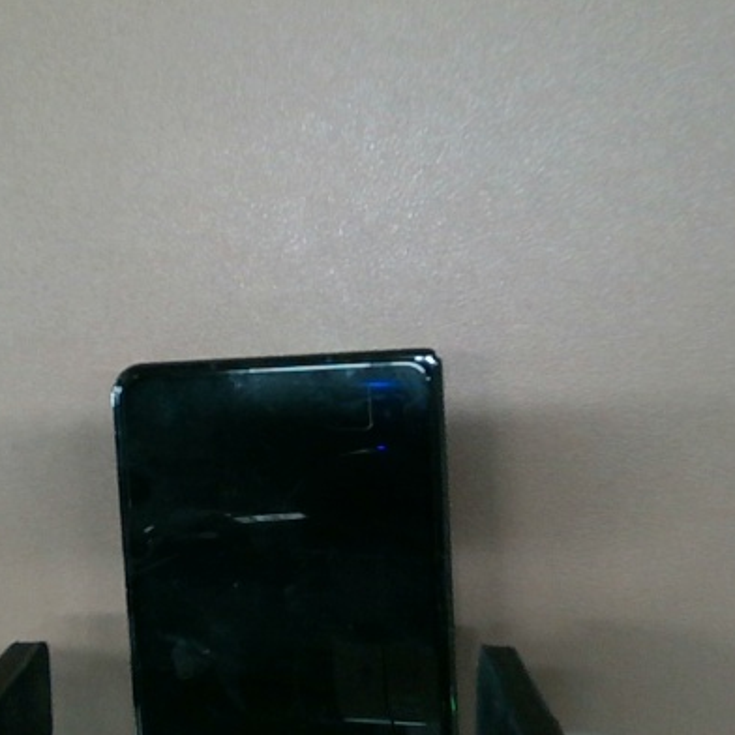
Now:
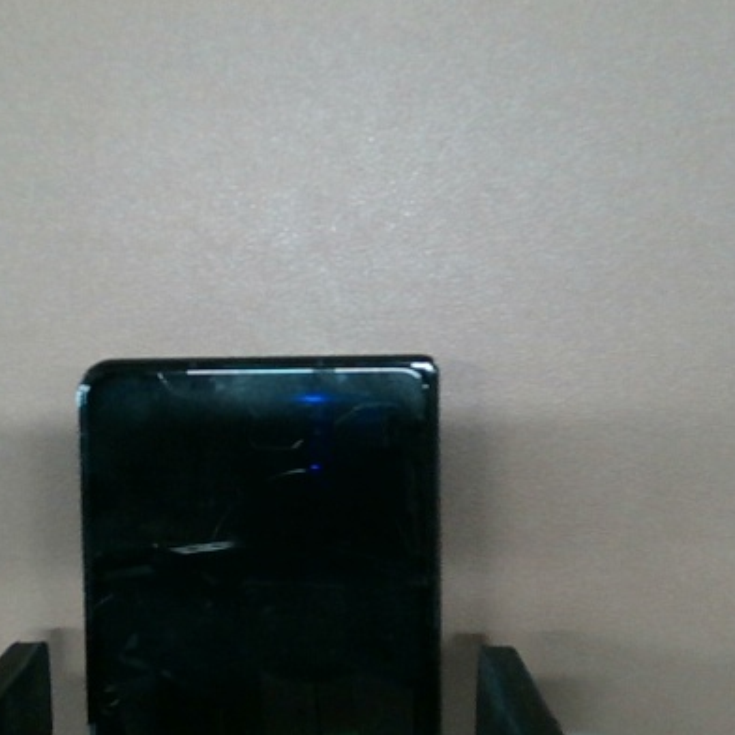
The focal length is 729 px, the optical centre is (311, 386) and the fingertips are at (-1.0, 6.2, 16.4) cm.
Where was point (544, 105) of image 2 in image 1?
[538, 103]
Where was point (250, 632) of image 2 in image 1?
[274, 612]
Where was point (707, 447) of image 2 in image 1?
[713, 427]
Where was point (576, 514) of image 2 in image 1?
[584, 495]
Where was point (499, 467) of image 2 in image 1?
[507, 452]
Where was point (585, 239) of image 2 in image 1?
[583, 229]
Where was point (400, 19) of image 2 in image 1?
[395, 31]
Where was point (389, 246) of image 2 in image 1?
[393, 247]
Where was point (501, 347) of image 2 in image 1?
[504, 338]
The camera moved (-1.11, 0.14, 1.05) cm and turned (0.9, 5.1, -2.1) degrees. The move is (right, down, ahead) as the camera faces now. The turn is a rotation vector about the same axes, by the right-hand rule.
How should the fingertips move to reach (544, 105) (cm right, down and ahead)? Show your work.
Match in image 1: (538, 103)
Lens distortion: small
Without the rotation = (538, 103) rotated by (-0.9, -5.1, 2.1) degrees = (477, 130)
Disparity in x = 477 - 544 = -67 px
Pixels from centre = 477 - 311 = 166 px
Depth = (focal length * move right - pixels from centre * move ahead) / disparity = (729 * (-1.11) - 166 * 1.05) / (-67) = (-809.19 - 174.3) / (-67) = -983.49 / (-67) = 14.7 cm
Right of the camera = (x - centre x) * depth / focal length = (544 - 311) * 14.7 / 729 = 4.7 cm
Down from the camera = (y - centre y) * depth / focal length = (105 - 386) * 14.7 / 729 = -5.7 cm
From the fingertips = (right, down, depth) - fingertips = (4.7, -5.7, 14.7) - (-1.0, 6.2, 16.4) = (5.7, -11.9, -1.7) cm
Is that point where the fingertips would close? no
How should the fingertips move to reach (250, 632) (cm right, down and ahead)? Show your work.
Match in image 1: (274, 612)
Lens distortion: small
Without the rotation = (274, 612) rotated by (-0.9, -5.1, 2.1) degrees = (200, 624)
Disparity in x = 200 - 250 = -50 px
Pixels from centre = 200 - 311 = -111 px
Depth = (focal length * move right - pixels from centre * move ahead) / disparity = (729 * (-1.11) - (-111) * 1.05) / (-50) = (-809.19 - (-116.55)) / (-50) = -692.64 / (-50) = 13.9 cm
Right of the camera = (x - centre x) * depth / focal length = (250 - 311) * 13.9 / 729 = -1.2 cm
Down from the camera = (y - centre y) * depth / focal length = (632 - 386) * 13.9 / 729 = 4.7 cm
From the fingertips = (right, down, depth) - fingertips = (-1.2, 4.7, 13.9) - (-1.0, 6.2, 16.4) = (-0.2, -1.5, -2.5) cm
Is that point where the fingertips would close? maybe
